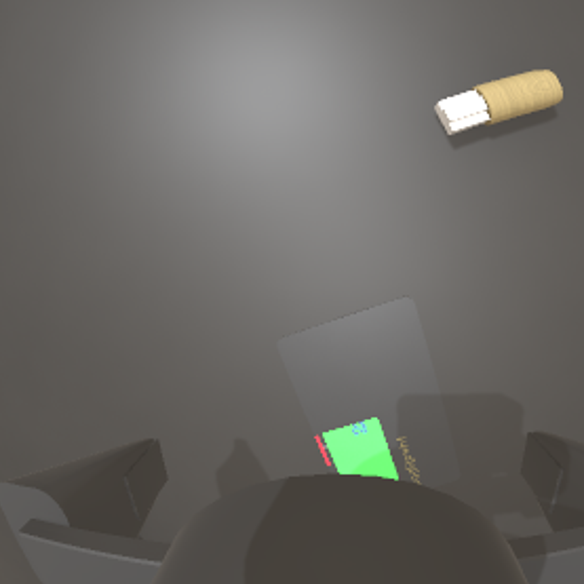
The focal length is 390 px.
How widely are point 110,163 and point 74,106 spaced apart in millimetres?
38

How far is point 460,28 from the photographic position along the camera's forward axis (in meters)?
0.120

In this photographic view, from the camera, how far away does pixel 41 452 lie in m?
0.178

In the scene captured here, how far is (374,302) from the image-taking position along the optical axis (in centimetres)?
14.1

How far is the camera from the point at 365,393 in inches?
5.73

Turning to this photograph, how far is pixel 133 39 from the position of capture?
0.139 metres

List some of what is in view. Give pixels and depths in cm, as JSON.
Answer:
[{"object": "plug", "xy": [500, 100], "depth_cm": 11.0}]

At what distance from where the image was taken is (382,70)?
0.420 feet

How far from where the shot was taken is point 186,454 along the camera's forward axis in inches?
6.40

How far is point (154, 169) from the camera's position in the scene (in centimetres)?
14.5

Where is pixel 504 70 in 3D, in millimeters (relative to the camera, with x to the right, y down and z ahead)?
(76, -90, 120)

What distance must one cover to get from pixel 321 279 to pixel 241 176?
0.049 metres

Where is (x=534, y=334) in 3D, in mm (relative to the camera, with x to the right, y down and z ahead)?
(95, 13, 133)

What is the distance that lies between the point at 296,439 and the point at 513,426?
0.094 m

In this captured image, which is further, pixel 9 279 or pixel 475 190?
pixel 9 279

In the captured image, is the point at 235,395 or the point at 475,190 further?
the point at 235,395
